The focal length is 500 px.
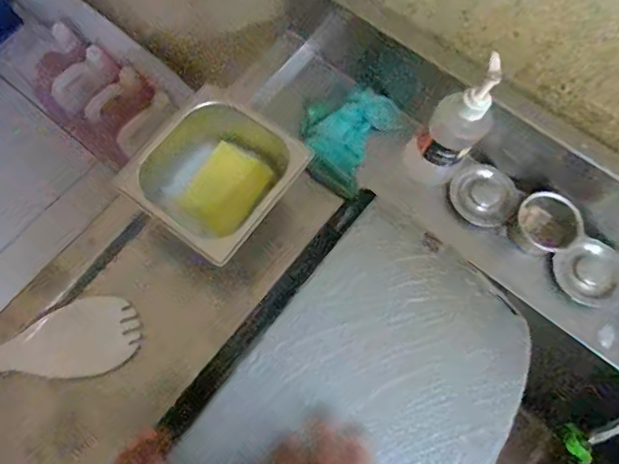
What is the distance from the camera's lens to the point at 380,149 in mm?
686

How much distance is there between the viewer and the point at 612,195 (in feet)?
2.135

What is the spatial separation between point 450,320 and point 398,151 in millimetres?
287

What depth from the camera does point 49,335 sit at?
54.7cm

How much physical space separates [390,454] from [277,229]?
30.9 cm

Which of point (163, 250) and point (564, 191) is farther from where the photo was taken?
point (564, 191)

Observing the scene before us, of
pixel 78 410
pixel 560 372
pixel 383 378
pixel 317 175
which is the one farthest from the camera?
pixel 560 372

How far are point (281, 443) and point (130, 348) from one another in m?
0.252

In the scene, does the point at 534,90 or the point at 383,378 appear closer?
the point at 383,378

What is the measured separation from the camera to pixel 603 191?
2.141ft

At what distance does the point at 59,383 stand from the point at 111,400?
2.49 inches

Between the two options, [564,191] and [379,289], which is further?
[564,191]

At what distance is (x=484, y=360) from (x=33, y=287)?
1.654ft

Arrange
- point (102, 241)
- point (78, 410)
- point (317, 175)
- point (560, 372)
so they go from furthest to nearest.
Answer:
point (560, 372) > point (317, 175) > point (102, 241) > point (78, 410)

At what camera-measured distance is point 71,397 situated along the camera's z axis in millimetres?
545

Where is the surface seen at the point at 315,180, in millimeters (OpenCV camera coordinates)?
(6, -67, 657)

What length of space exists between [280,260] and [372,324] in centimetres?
21.2

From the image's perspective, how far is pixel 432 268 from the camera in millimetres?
500

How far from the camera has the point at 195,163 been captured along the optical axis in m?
0.617

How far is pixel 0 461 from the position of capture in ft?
1.657

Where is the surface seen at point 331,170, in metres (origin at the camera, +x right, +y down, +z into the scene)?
(0.026, -0.081, 0.659)

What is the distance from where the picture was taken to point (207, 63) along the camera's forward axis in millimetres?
642

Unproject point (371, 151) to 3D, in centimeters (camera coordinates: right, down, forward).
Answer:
(8.1, -10.9, 68.5)
